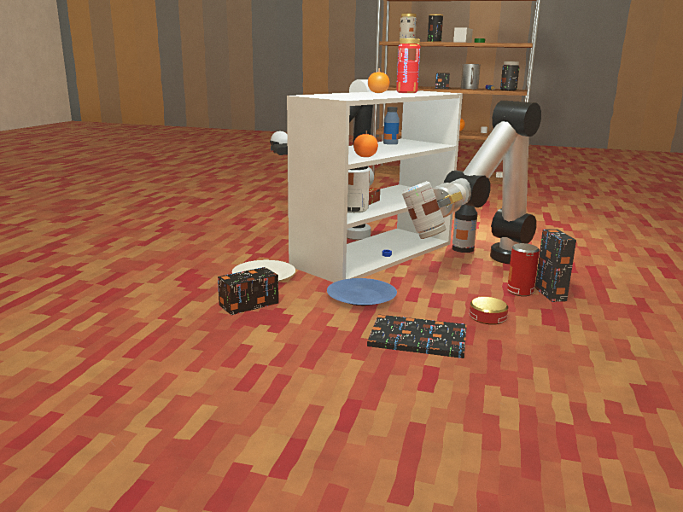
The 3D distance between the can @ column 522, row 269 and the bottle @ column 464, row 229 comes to 1.2 feet.
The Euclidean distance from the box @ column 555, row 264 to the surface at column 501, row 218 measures 1.0 feet.
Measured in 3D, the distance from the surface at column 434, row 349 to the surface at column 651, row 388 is 1.3 feet.
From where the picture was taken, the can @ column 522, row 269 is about 4.8 feet away.
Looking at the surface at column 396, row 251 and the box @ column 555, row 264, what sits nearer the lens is the box @ column 555, row 264.
